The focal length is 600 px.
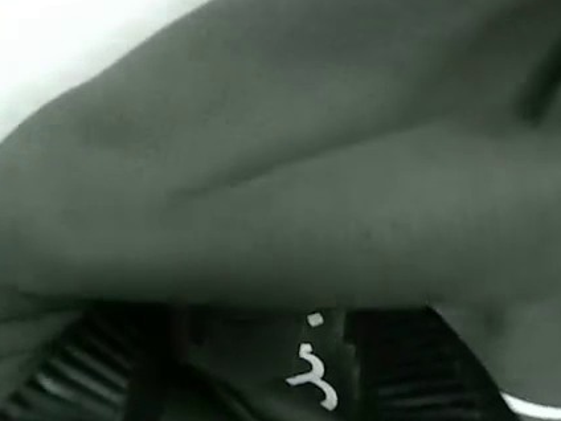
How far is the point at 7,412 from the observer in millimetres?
83

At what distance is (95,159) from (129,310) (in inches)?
1.13

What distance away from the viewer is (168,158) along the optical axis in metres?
0.104

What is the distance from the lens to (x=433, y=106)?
11.4cm

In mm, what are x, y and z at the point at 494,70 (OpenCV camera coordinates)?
(39, -26, 114)

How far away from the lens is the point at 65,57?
0.109 meters

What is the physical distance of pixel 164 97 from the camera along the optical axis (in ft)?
0.334

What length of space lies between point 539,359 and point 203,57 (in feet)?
0.334

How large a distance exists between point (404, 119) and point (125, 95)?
2.02 inches

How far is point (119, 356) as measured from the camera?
0.098 m

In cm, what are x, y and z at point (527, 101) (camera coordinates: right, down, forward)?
(4.6, -2.1, 11.7)

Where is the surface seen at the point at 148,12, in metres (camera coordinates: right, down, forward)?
(-0.024, -0.036, 0.107)

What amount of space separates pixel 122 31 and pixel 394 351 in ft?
0.243

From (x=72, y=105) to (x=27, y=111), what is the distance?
0.017 m

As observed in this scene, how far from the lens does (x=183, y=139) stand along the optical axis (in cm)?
10.4

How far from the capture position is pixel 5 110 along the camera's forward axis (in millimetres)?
112

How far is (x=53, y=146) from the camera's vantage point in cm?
10.2
